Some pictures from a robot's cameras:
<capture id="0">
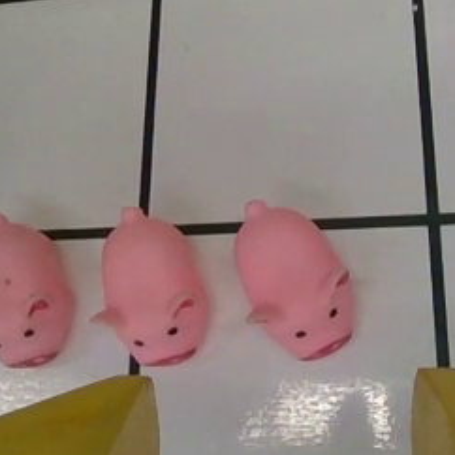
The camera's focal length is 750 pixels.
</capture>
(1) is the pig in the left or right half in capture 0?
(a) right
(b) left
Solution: b
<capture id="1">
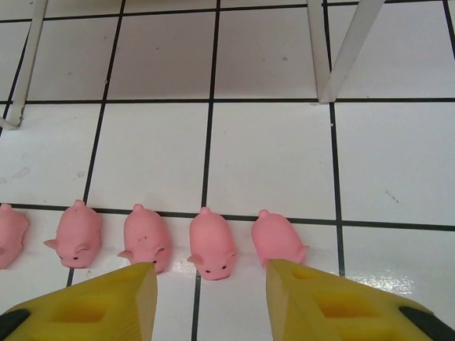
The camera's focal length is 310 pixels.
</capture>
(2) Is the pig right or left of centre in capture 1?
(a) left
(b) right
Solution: a
